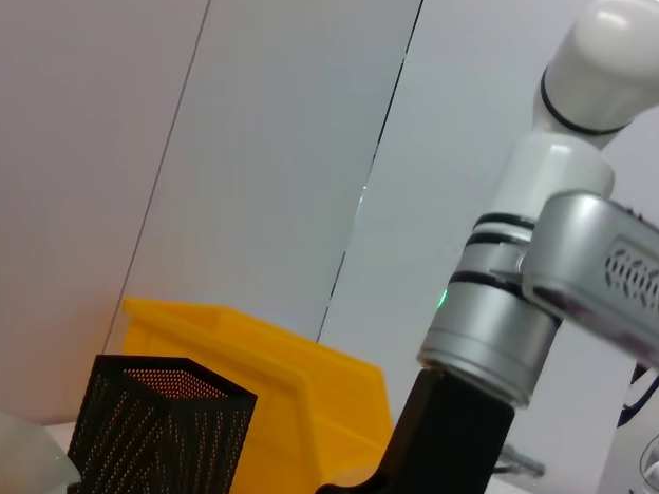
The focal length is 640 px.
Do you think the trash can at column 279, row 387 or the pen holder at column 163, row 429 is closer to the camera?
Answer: pen holder
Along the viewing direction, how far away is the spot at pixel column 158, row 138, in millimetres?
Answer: 564
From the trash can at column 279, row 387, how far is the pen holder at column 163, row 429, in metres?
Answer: 0.127
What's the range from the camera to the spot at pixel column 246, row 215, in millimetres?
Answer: 707
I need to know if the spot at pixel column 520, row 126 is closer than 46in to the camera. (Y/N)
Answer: Y
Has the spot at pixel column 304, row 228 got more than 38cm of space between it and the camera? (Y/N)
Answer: Y
